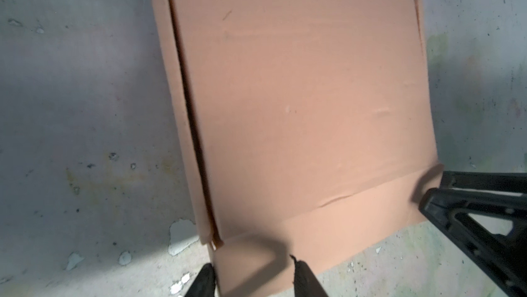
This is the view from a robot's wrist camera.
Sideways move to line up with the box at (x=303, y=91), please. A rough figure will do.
right 22 millimetres
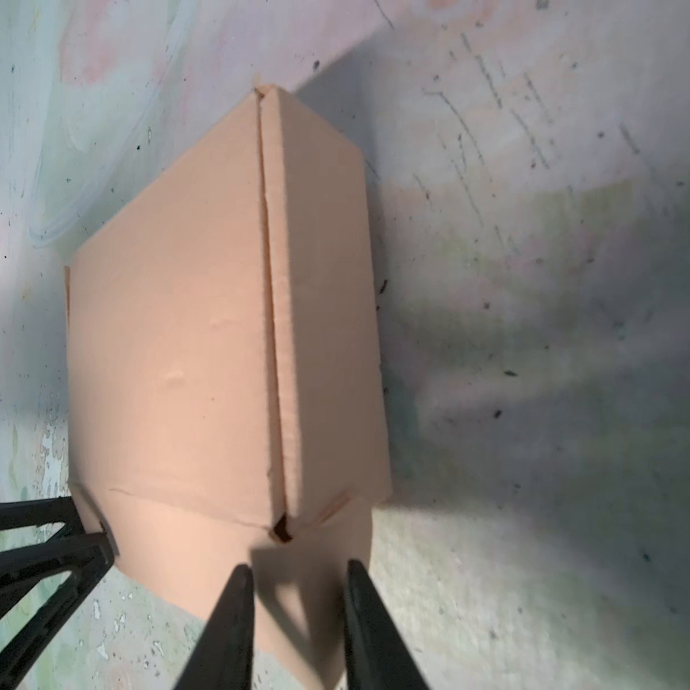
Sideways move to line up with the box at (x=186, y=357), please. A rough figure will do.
left 31 millimetres
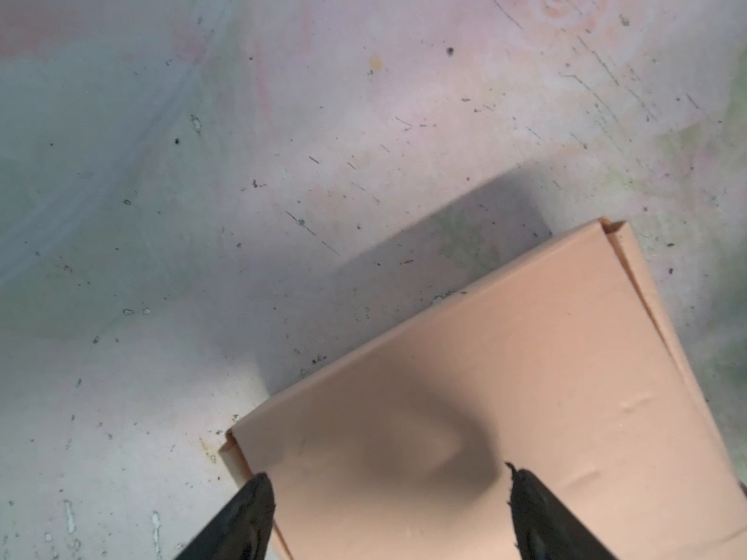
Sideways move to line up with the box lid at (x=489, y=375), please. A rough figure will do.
right 30 millimetres
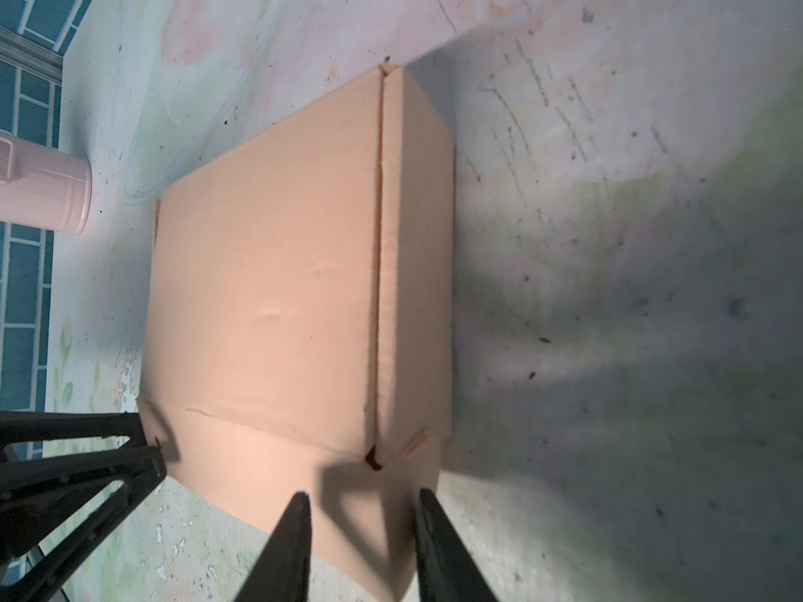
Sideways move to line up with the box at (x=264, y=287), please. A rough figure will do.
left 31 millimetres
